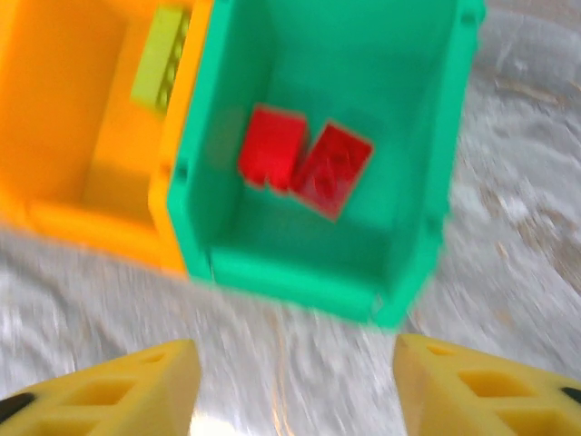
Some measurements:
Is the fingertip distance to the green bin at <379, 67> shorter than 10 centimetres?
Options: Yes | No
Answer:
No
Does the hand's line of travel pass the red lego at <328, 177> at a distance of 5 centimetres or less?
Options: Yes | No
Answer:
Yes
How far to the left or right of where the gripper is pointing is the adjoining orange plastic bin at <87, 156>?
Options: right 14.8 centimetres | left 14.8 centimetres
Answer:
left 14.8 centimetres
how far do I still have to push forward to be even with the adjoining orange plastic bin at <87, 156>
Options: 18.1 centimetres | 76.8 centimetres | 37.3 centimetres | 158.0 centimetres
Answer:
18.1 centimetres
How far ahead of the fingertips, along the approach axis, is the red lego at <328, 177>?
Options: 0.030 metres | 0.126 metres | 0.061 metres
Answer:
0.126 metres
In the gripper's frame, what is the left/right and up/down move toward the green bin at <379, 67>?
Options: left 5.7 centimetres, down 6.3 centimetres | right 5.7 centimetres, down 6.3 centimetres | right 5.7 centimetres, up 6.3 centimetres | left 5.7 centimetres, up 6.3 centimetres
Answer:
right 5.7 centimetres, up 6.3 centimetres
